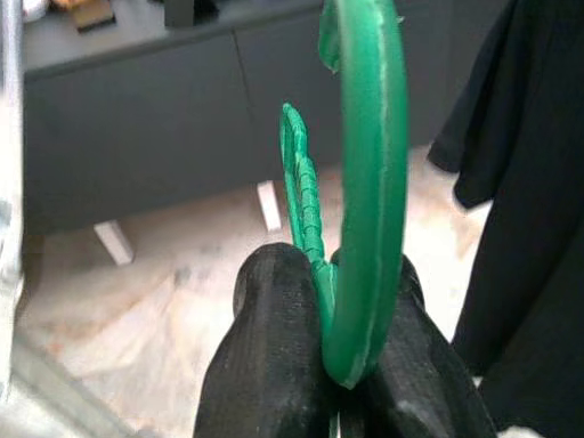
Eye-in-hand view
From the look of it, the spot at (341,321) is 56 mm from the camera.
From the viewpoint of this photo, the spot at (163,118) is 825 mm away.
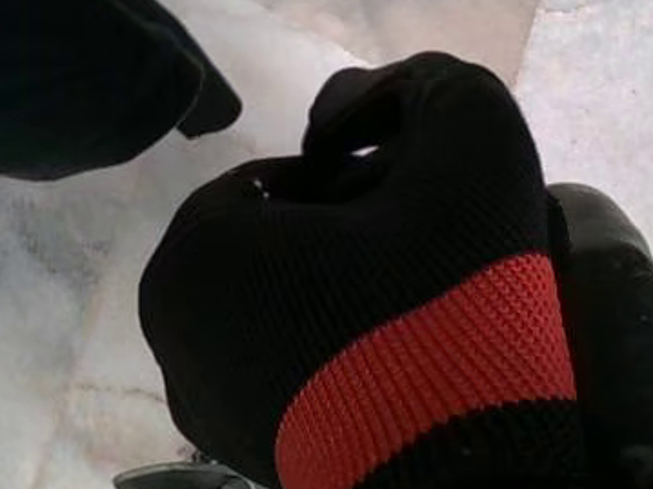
From the look of it, the spot at (441,240) is 62 mm from the camera.
From the viewpoint of this photo, the spot at (281,366) is 65 mm away.
